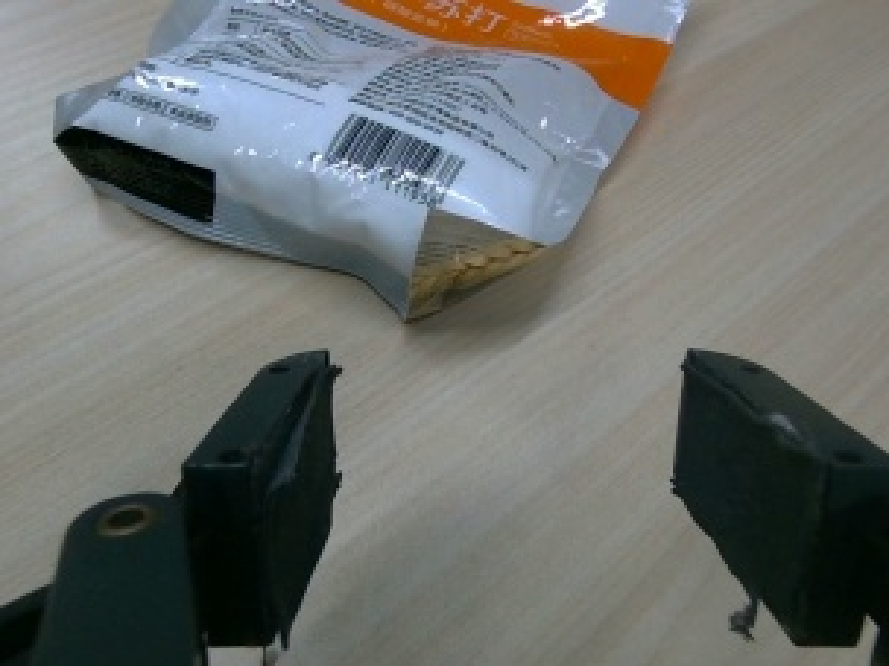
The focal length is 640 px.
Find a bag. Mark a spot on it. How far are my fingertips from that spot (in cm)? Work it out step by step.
Where the fingertips would meet: at (510, 393), depth ≈ 11.4 cm
Bag: at (378, 118), depth ≈ 15.7 cm
Forward = object depth - fingertip depth = 15.7 - 11.4 = 4.3 cm
Right of the fingertips ≈ -2.9 cm
Down from the fingertips ≈ -6.5 cm
Straight-line distance = √(forward² + right² + down²) = √(4.3² + (-2.9)² + (-6.5)²) = 8.3 cm
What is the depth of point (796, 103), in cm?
22.4
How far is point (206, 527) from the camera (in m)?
0.068
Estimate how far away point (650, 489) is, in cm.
14.1
